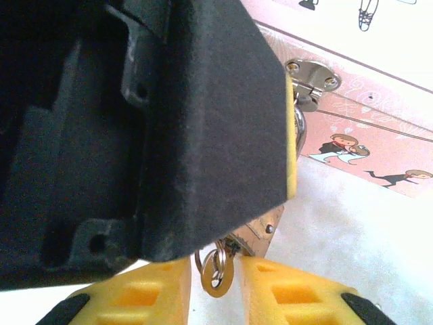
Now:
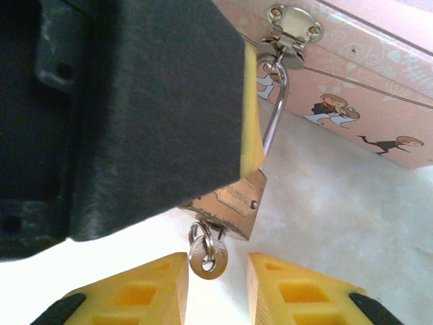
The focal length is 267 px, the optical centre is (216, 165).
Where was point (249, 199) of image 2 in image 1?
moved
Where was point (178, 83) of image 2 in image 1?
moved
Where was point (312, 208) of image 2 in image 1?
[304, 212]
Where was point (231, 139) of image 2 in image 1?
moved
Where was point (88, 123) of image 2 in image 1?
moved
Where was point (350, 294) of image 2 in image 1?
on the gripper
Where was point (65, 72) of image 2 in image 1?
on the gripper
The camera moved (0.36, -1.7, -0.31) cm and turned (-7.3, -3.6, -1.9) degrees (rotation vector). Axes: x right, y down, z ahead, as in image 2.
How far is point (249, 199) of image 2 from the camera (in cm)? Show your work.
In image 1: it moved, so can't triangulate
Estimated depth ≈ 9.3 cm
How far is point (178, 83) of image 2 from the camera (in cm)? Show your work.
In image 1: it moved, so can't triangulate
Estimated depth ≈ 5.0 cm
